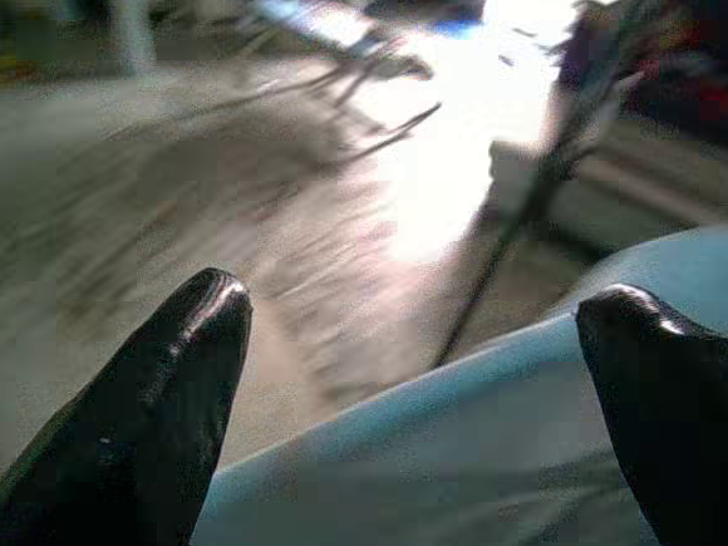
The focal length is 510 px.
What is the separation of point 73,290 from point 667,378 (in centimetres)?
107.3

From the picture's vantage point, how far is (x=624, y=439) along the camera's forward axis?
0.08 meters

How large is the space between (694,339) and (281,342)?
94.3 cm

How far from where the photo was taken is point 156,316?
8.0cm

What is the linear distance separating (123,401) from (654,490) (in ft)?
0.25

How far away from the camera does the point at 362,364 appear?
3.221 ft

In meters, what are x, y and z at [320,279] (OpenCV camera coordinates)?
(-0.095, 0.014, 1.122)

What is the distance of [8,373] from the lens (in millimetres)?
851

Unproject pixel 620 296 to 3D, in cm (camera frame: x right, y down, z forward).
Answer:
(4.6, 0.4, 8.9)

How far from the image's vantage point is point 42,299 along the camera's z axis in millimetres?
943

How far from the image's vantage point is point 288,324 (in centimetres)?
101.5

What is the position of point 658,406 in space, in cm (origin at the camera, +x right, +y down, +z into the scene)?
(4.4, 2.0, 7.4)

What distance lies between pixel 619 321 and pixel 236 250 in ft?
3.60

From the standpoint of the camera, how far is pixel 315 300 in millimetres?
1073

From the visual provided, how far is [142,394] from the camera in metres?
0.06

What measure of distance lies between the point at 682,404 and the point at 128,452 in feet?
0.23

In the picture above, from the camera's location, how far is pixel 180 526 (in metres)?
0.07
